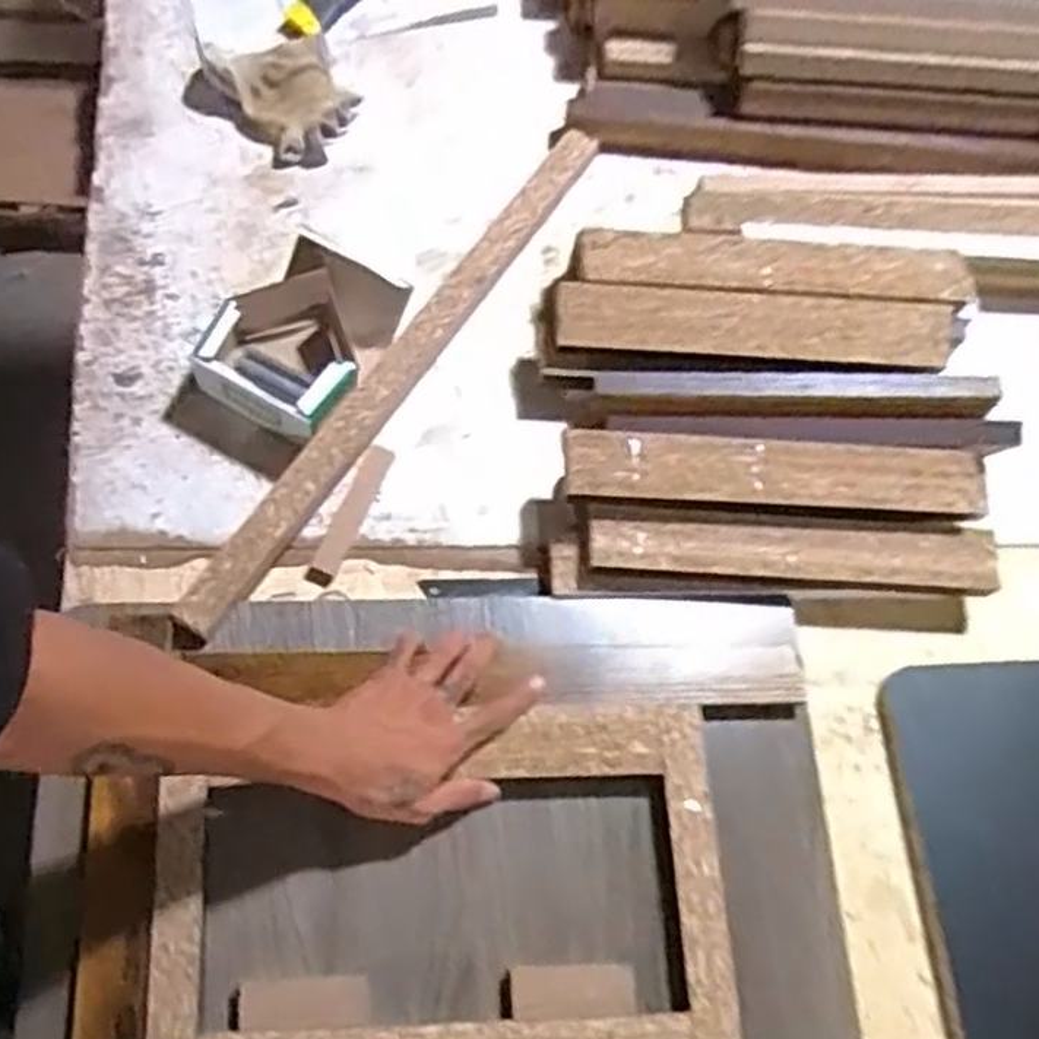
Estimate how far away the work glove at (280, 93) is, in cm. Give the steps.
Edge pixels: (221, 96), (361, 96)
Actual size ~ 12.3 cm
Apparent size = 361 - 221 = 140 px
Focal length ~ 1000 px
Distance from the camera = focal length * actual size / apparent size = 1000 * 12.3 / 140 = 87.9 cm
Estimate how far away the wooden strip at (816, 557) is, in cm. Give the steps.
Edge pixels: (585, 552), (996, 563)
Actual size ~ 30.9 cm
Apparent size = sqrt((996 - 585)**2 + (563 - 552)**2) = 411 px
Distance from the camera = focal length * actual size / apparent size = 1000 * 30.9 / 411 = 75.2 cm
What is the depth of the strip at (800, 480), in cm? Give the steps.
Edge pixels: (563, 462), (984, 486)
Actual size ~ 31.6 cm
Apparent size = sqrt((984 - 563)**2 + (486 - 462)**2) = 422 px
Distance from the camera = focal length * actual size / apparent size = 1000 * 31.6 / 422 = 74.9 cm
